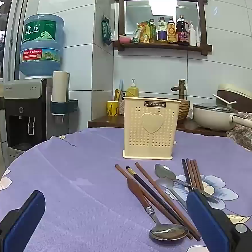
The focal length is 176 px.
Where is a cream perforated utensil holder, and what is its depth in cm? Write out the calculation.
Position in the image: (151, 127)
Endpoints: (124, 127), (175, 129)
Span in the image = sqrt((175 - 124)^2 + (129 - 127)^2) = 51 px
True span ≈ 13.2 cm
Distance from the camera = focal length * true span / span in the image = 176 * 13.2 / 51 = 45.6 cm
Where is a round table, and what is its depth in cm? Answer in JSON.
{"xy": [87, 241], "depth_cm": 18.1}
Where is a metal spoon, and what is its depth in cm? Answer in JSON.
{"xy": [165, 172], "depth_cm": 34.9}
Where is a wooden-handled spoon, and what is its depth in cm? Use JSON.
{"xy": [168, 232], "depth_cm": 18.0}
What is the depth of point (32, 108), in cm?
84.6
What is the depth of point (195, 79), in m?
1.189
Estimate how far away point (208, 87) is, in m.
1.172
